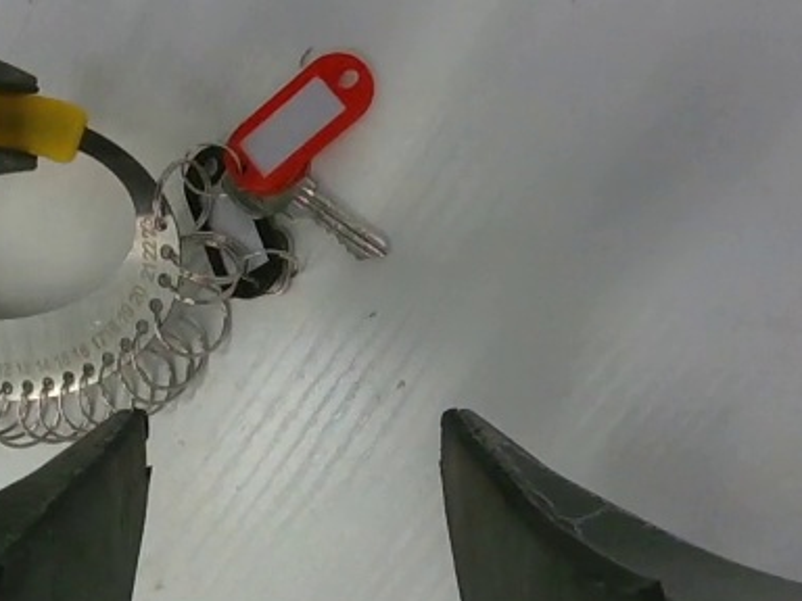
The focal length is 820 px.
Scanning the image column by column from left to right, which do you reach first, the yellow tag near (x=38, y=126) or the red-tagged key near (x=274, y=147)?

The yellow tag.

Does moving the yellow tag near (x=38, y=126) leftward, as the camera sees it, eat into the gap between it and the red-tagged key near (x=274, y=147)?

No.

